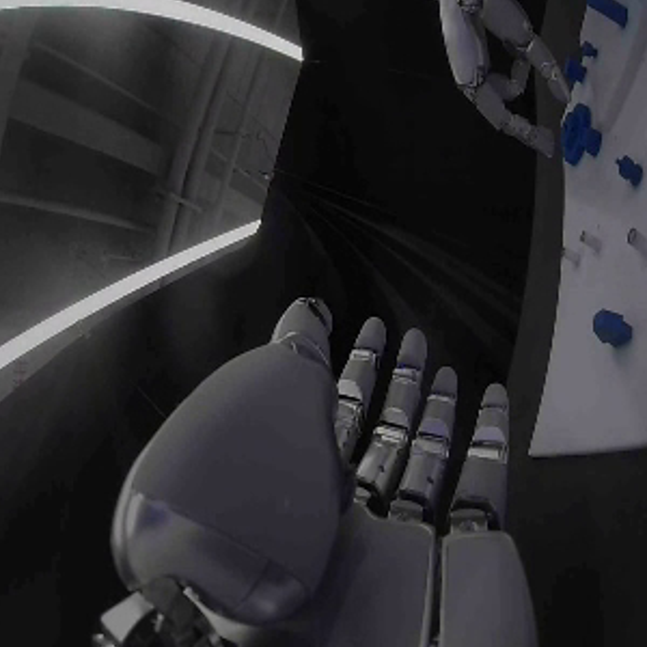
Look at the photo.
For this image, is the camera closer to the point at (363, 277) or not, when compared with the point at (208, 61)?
yes
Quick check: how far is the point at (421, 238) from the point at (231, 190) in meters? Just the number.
2.30
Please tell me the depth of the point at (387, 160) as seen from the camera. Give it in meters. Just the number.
1.15
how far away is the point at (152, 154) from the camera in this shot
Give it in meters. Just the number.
1.82
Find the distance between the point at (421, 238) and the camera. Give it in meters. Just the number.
1.07
